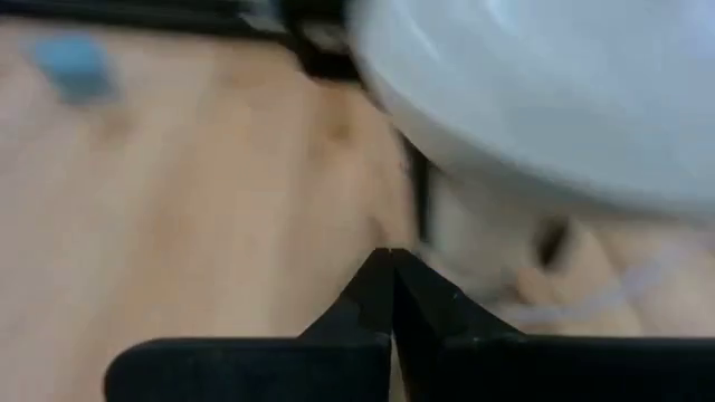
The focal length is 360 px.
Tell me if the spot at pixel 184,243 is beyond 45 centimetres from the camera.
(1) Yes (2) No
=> 2
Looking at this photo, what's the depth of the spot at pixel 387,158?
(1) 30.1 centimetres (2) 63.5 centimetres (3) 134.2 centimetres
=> 1
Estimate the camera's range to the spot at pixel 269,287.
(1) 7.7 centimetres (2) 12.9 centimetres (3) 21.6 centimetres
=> 3
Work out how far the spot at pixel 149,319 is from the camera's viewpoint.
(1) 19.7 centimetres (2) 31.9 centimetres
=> 1
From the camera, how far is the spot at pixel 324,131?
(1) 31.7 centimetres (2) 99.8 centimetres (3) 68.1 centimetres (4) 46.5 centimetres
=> 1
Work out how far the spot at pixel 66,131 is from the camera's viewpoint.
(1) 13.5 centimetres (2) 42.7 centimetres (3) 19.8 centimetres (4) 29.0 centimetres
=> 4
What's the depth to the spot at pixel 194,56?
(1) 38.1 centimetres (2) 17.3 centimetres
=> 1
